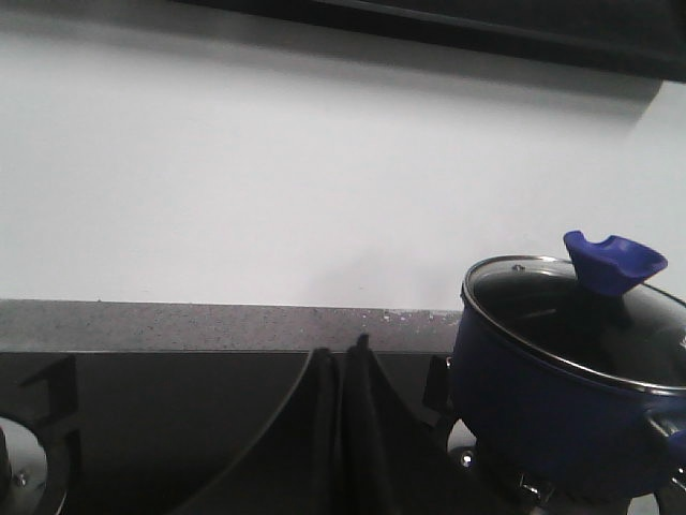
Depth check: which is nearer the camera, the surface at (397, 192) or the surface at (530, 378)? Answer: surface at (530, 378)
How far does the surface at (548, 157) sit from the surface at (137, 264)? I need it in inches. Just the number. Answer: 18.3
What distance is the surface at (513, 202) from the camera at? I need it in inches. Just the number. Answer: 24.1
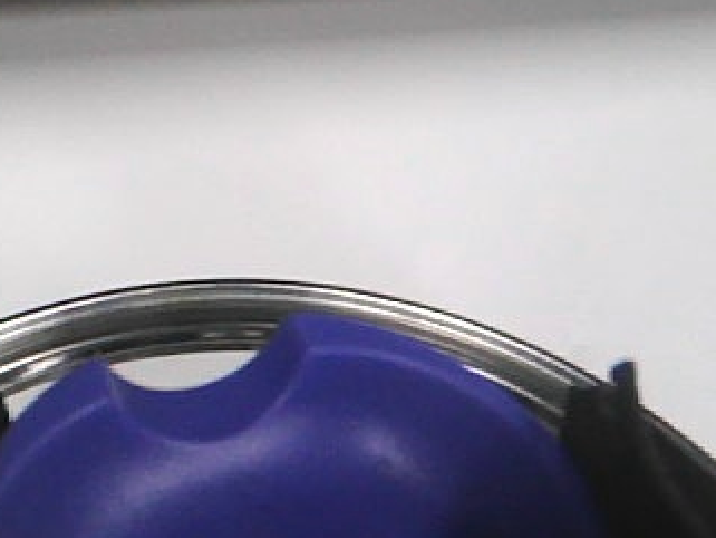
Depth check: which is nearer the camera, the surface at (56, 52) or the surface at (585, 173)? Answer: surface at (56, 52)
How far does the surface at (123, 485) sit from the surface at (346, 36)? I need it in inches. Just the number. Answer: 13.4
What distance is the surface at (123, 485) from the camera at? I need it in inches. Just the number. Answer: 3.7
